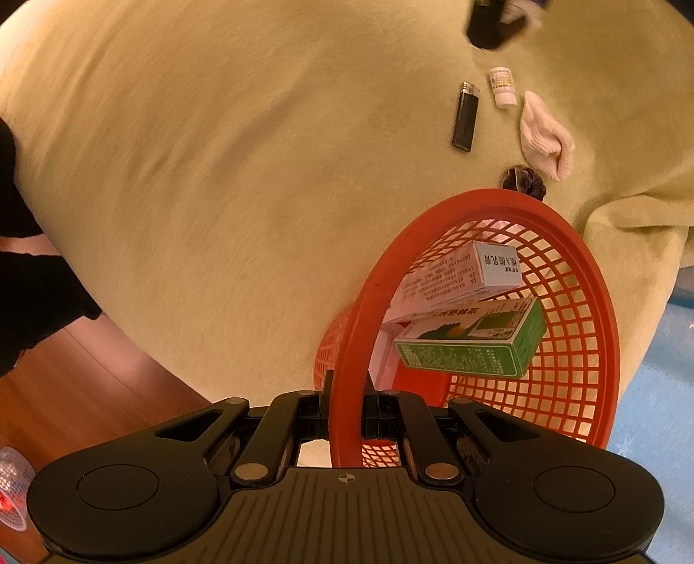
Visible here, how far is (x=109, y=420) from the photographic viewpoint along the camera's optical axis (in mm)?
869

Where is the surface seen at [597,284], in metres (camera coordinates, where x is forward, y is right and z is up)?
(0.125, 0.124, 0.013)

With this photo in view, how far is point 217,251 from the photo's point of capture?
253mm

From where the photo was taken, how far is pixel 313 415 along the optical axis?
0.093 m

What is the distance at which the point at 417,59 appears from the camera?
258 mm

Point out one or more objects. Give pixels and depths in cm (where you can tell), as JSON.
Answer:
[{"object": "wooden floor", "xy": [65, 390]}, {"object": "white bottle", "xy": [503, 86], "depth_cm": 25.7}, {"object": "lighter", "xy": [465, 117], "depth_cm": 27.4}, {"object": "green carton", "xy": [468, 347]}, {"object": "red mesh basket", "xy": [577, 277]}, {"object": "dark sleeve", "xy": [26, 277]}]

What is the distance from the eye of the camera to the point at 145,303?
0.799 ft

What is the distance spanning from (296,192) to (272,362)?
0.503ft

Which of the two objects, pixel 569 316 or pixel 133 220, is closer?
pixel 569 316

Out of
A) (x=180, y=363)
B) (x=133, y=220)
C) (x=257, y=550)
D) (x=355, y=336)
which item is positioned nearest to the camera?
(x=257, y=550)

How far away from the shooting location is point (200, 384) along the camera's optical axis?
0.911ft

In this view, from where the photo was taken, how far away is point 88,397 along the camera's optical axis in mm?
830

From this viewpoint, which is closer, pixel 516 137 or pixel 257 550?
pixel 257 550

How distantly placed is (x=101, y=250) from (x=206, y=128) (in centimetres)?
14.0

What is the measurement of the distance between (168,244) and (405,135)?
9.45 inches

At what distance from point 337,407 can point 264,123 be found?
249 millimetres

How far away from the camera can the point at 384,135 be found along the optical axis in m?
0.272

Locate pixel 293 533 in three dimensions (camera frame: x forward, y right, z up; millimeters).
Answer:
(41, -8, -35)
